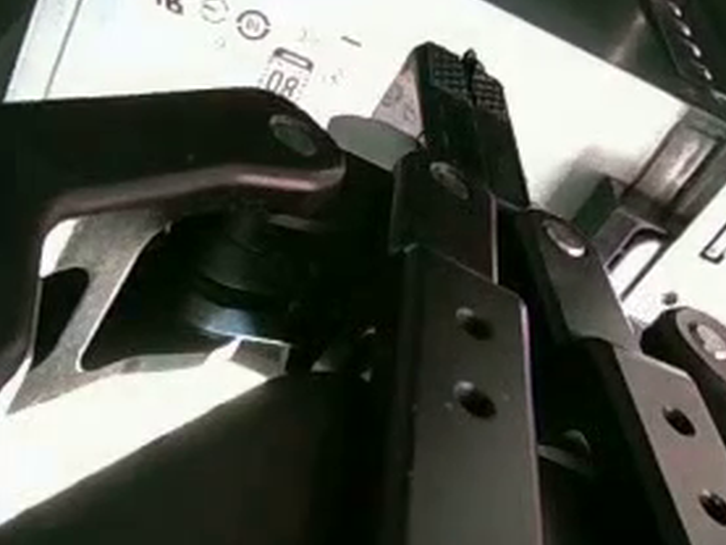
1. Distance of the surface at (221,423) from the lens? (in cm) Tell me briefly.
8.3cm or so.
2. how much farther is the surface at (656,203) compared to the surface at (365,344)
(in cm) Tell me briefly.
Around 12.2cm deeper.
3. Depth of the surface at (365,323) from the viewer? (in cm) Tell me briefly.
Around 10.4cm.
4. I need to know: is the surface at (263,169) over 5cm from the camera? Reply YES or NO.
YES.
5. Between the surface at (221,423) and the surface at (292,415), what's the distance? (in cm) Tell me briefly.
Approximately 0.6cm.
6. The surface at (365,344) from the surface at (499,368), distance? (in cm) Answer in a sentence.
They're about 1.5cm apart.
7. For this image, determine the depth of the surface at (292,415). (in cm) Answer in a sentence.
The depth is 8.6cm.
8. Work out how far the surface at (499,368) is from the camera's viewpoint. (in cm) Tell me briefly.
Depth: 9.0cm.
